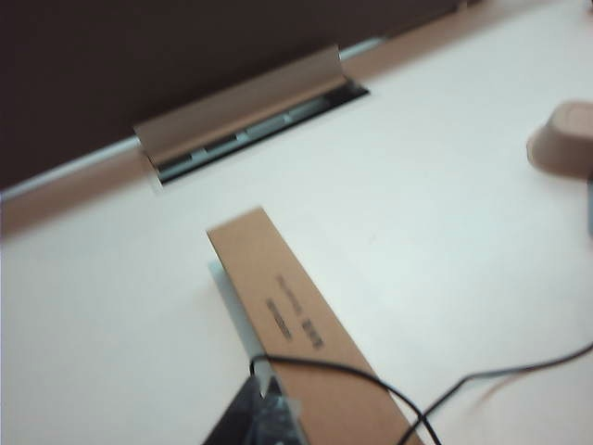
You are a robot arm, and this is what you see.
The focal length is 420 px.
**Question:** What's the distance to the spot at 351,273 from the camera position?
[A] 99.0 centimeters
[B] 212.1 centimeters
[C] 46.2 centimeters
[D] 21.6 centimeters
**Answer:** C

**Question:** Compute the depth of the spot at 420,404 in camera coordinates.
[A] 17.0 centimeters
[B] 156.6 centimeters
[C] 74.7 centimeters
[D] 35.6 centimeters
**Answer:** D

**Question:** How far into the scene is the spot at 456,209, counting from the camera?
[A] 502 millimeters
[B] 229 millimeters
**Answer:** A

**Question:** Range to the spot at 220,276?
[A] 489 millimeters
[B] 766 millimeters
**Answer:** A

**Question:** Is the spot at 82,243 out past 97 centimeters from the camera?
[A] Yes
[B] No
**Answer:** B

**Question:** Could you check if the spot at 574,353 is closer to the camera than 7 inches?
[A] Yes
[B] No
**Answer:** B

